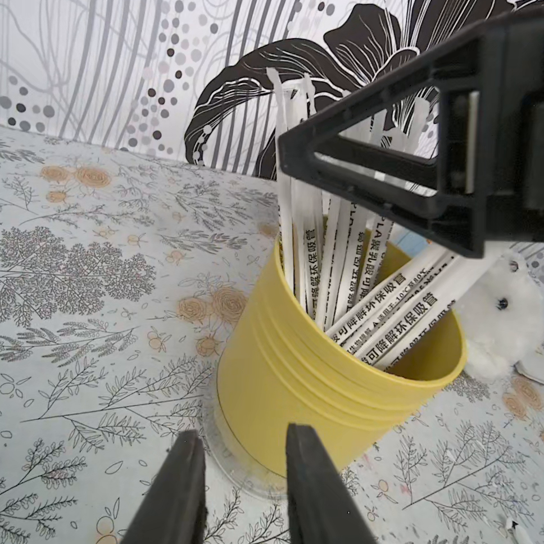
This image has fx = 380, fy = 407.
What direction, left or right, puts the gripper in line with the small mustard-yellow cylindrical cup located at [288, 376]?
Right, as far as I can tell.

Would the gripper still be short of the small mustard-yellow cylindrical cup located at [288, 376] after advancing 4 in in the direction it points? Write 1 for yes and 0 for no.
0

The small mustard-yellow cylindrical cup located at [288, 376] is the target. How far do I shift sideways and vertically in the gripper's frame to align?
You'd move 0.9 in right and 2.4 in down.

